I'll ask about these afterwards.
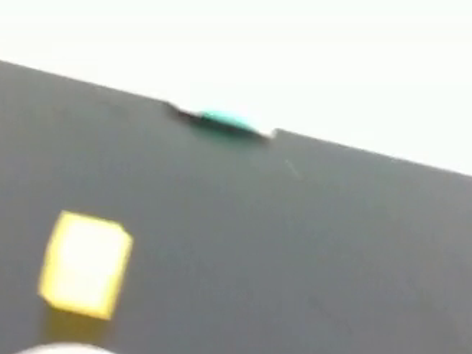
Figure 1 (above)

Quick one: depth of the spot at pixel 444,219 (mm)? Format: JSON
{"value_mm": 657}
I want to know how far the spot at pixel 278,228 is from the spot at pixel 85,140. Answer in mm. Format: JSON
{"value_mm": 157}
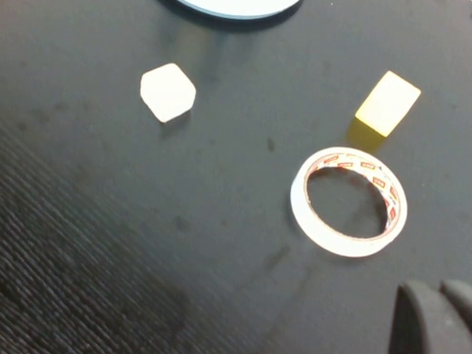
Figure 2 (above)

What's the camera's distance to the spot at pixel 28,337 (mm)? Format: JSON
{"value_mm": 354}
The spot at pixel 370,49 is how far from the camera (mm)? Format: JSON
{"value_mm": 577}
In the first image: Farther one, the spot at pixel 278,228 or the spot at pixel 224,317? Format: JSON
{"value": "spot at pixel 278,228"}
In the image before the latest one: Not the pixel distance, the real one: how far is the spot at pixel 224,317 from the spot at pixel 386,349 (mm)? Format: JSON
{"value_mm": 98}
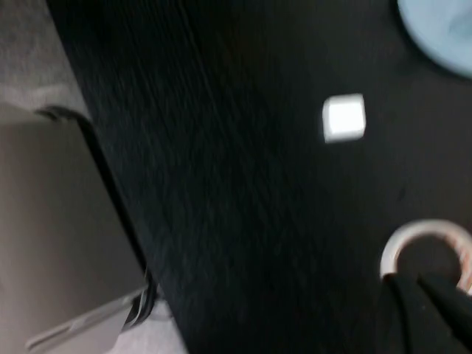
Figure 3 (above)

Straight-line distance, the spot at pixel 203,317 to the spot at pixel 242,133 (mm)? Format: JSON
{"value_mm": 190}
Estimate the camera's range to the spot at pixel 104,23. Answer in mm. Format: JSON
{"value_mm": 456}
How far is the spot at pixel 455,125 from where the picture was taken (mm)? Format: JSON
{"value_mm": 473}
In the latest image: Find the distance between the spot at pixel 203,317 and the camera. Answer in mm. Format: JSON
{"value_mm": 449}
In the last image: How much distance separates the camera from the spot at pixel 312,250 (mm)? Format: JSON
{"value_mm": 459}
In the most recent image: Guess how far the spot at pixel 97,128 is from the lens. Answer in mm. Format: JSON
{"value_mm": 450}
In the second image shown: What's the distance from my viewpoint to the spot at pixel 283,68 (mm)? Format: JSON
{"value_mm": 535}
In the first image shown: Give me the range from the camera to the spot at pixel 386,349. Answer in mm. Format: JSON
{"value_mm": 526}
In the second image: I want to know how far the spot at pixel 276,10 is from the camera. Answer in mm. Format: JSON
{"value_mm": 563}
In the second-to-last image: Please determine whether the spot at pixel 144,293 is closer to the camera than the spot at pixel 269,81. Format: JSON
{"value": true}
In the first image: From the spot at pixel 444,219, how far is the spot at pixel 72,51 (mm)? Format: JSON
{"value_mm": 331}
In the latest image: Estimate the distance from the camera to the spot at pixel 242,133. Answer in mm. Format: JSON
{"value_mm": 458}
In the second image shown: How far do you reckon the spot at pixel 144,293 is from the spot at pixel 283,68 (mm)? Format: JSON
{"value_mm": 264}
